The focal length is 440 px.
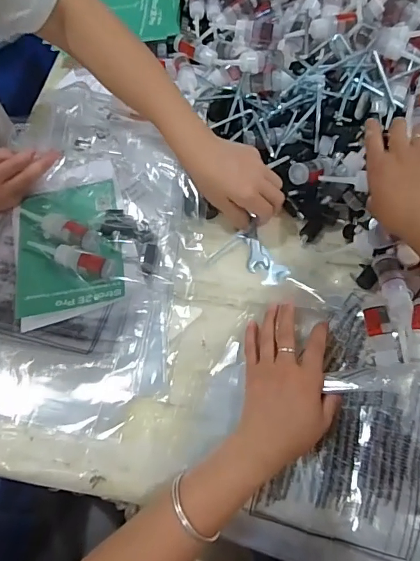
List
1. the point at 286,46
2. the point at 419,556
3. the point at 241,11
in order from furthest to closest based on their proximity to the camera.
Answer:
the point at 241,11 → the point at 286,46 → the point at 419,556

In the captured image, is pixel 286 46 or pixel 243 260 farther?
pixel 286 46

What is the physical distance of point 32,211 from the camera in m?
0.569

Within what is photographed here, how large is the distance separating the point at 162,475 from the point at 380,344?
267 mm

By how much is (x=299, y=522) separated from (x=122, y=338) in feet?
0.844

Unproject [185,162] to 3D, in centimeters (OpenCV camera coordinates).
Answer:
(-2.9, -13.6, 50.4)

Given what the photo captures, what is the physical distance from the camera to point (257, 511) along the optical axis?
0.430 metres

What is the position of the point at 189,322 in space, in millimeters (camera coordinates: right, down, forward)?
(-23, 47, 504)

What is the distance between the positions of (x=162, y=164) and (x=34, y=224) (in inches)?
7.03

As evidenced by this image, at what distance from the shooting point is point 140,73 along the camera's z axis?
497mm

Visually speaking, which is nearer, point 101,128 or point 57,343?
point 57,343

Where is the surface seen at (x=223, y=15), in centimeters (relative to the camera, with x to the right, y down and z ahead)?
(2.2, -43.8, 71.4)

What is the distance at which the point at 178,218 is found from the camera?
546mm

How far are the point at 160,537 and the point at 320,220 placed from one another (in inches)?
15.20

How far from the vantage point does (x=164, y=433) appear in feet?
1.495

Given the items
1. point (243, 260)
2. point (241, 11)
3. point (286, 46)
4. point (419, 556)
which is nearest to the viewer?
point (419, 556)

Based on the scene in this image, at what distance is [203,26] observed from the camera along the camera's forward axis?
0.722 m

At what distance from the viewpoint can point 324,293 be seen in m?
0.509

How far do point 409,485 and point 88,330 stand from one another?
1.200ft

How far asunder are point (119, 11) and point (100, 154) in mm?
303

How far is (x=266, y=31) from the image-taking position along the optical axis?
0.650 m

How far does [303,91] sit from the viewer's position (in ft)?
1.885

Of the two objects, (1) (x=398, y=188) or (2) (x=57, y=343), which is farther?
(2) (x=57, y=343)
